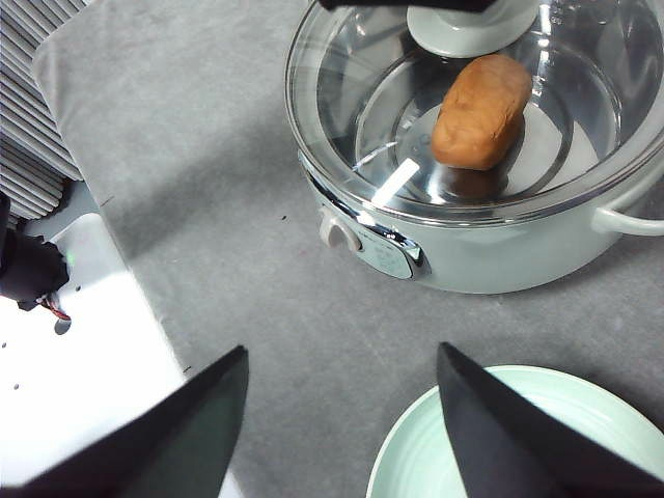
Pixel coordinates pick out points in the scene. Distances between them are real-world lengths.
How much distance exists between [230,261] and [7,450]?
0.263m

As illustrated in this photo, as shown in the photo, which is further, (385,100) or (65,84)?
(65,84)

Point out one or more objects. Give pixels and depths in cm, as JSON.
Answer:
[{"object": "potato", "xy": [481, 112], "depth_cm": 30.9}]

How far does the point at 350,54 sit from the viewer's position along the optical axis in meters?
0.361

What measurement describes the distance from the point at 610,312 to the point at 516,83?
17.4 centimetres

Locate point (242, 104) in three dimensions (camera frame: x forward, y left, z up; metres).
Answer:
(0.507, 0.106, 0.155)

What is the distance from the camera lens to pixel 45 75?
62.4cm

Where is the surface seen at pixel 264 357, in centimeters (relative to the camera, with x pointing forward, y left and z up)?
(39.1, 6.4, -9.1)

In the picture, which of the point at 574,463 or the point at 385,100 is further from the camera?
the point at 385,100

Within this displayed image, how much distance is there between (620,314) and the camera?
1.090 ft

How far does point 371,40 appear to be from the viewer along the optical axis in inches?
14.61

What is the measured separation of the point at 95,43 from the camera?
0.620 m

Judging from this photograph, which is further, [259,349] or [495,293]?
[259,349]

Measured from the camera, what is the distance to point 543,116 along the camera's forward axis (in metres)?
0.362

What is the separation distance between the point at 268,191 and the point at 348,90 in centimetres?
13.3

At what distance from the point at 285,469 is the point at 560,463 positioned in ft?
1.047

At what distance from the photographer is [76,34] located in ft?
2.098

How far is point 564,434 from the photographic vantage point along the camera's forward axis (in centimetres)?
8.1
